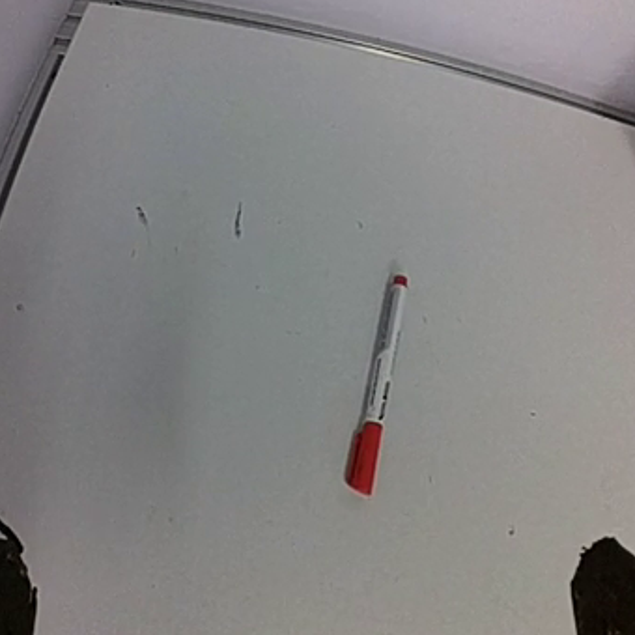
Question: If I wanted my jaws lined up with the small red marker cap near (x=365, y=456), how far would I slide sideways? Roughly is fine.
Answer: Roughly 3 cm to the right.

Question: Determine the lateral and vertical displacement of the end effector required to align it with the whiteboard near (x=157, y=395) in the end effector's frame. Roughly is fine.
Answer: Go 9 cm to the left and 13 cm down.

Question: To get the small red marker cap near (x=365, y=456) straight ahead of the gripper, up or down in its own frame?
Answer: Move down.

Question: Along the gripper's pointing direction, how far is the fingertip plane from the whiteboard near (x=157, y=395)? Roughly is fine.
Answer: Around 22 cm to go.

